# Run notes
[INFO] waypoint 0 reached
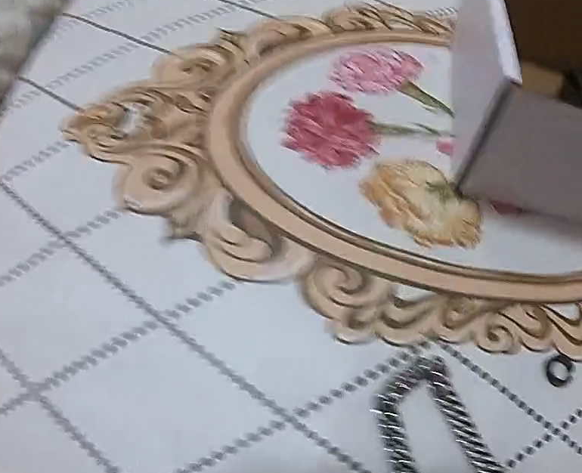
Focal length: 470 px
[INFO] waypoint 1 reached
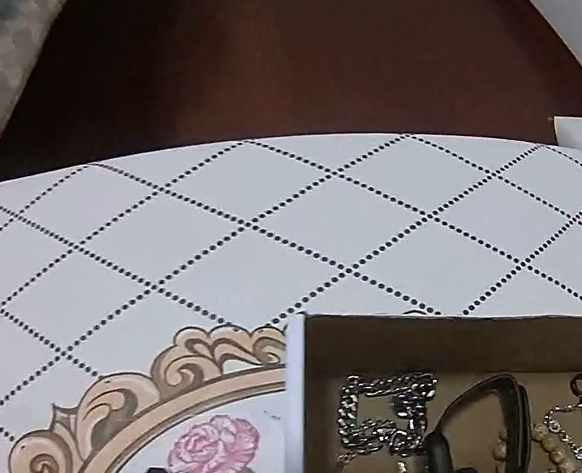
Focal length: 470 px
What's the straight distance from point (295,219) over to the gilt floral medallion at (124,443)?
I'd say 15.2 centimeters.
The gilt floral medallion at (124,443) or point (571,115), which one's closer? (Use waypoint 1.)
Looks like the gilt floral medallion at (124,443).
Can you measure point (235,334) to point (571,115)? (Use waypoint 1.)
112.0 centimeters
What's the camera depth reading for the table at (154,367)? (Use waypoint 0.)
Roughly 16.3 centimeters.
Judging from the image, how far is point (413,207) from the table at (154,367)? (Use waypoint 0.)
Approximately 12.3 centimeters.
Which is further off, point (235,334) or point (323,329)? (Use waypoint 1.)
Farther: point (235,334)
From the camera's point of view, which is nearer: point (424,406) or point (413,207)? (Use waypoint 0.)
Point (424,406) is nearer.
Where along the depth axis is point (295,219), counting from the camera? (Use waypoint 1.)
Maybe 26.5 centimeters.
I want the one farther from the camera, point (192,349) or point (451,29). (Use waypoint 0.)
The farther one is point (451,29).
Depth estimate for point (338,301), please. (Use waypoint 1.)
Point (338,301) sits about 23.8 centimeters away.
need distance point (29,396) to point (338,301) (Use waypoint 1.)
It comes to 17.7 centimeters.
